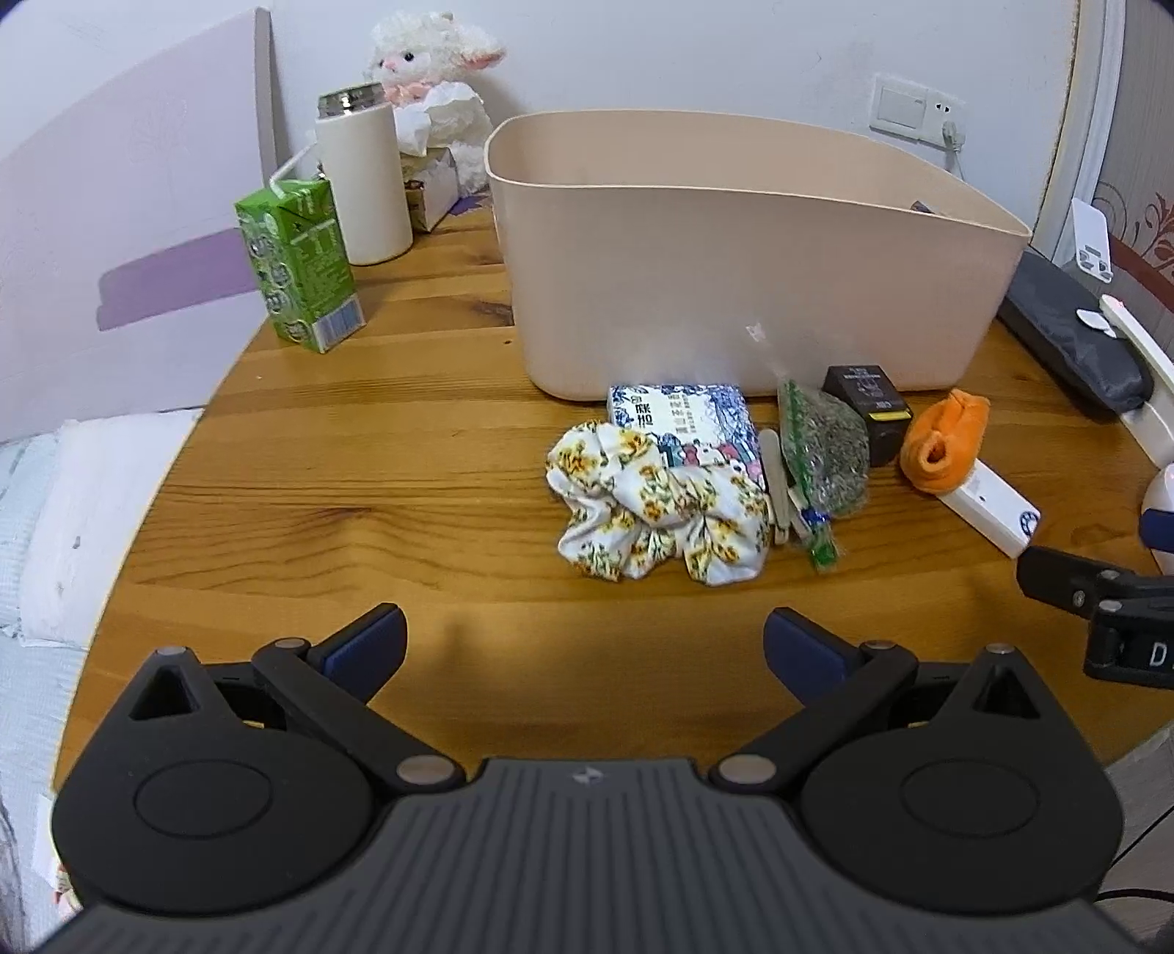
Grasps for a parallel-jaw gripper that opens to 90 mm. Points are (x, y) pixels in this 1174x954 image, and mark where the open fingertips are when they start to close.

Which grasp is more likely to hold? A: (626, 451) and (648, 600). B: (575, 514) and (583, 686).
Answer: A

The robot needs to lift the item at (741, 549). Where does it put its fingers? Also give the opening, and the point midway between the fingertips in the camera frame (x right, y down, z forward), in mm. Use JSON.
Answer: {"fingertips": [[545, 548], [779, 546]], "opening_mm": 89, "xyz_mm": [29, 26, 202]}

